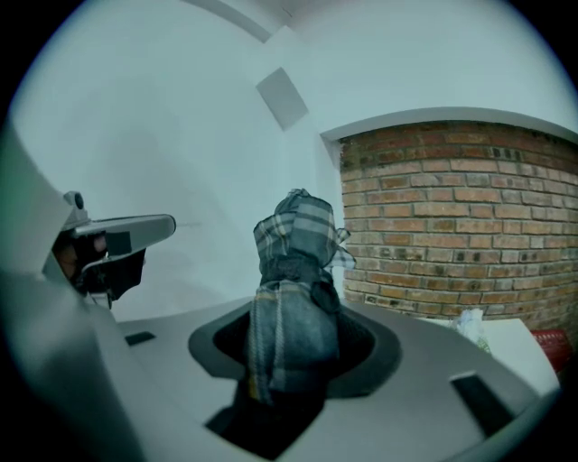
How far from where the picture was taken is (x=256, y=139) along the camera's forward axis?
0.443 m

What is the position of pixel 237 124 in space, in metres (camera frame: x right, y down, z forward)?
(-0.194, -0.366, 0.375)

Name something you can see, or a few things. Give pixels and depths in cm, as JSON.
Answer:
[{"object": "umbrella", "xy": [293, 297], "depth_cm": 7.2}]

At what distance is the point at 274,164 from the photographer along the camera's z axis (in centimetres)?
51.5

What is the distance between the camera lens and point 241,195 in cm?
40.6

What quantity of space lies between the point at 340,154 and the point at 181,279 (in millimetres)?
782

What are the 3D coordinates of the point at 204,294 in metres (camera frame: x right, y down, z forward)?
(-0.242, 0.173, 0.306)

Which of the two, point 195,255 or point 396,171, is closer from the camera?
point 195,255

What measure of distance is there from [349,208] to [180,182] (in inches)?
25.14

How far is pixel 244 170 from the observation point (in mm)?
411

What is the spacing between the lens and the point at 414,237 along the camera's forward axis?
440 millimetres

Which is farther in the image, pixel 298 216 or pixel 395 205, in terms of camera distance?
pixel 395 205

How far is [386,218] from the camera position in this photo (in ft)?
1.665

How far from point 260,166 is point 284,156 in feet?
0.491

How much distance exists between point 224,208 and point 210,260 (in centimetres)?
15.0

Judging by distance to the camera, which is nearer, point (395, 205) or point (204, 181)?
point (204, 181)

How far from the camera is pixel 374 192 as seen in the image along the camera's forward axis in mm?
531

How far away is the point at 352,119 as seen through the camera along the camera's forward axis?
1.327ft
